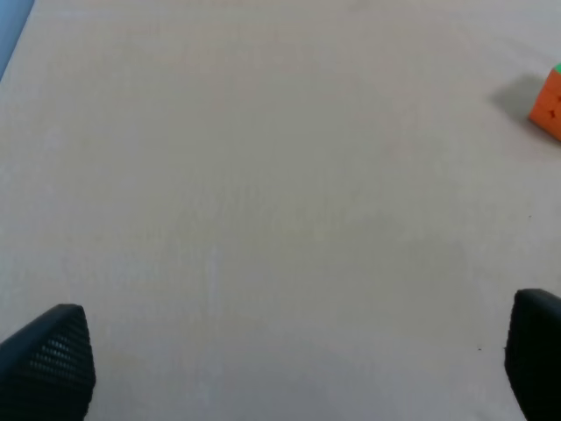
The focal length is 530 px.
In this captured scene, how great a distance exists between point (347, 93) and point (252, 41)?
0.115 metres

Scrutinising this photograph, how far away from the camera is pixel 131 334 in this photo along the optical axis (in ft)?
1.212

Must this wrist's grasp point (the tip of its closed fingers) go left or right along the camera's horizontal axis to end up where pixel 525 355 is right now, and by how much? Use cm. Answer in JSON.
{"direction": "right", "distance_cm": 4.7}

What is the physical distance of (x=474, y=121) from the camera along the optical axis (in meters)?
0.481

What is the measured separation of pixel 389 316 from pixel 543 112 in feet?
0.763

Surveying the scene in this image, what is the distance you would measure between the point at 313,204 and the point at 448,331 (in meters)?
0.138

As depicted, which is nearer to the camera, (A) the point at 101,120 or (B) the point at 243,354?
(B) the point at 243,354

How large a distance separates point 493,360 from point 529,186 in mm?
157

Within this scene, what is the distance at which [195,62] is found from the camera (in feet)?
1.706

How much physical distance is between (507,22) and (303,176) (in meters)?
0.293

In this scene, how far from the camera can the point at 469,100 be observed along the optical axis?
0.495 meters

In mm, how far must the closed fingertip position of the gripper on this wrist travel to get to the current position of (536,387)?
49

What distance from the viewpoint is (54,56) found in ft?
1.712

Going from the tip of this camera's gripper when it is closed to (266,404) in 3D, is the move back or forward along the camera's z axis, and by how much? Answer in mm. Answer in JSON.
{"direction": "forward", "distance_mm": 225}

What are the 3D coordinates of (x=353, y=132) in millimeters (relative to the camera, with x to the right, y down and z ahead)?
(62, -70, 472)

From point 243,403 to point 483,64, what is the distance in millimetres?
387

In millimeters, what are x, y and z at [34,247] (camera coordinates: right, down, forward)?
(-187, 27, 406)

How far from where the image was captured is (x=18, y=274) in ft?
1.292

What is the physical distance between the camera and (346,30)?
0.548 metres

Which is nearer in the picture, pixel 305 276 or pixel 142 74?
pixel 305 276

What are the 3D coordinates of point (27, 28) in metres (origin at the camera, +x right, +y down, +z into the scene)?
(-0.258, -0.185, 0.545)

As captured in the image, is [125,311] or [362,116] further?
[362,116]

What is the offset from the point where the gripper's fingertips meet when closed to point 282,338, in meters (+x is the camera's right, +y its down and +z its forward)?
(-0.004, 0.060, 0.248)

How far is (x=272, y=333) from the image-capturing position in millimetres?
371

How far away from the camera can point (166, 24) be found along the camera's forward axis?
1.804 ft
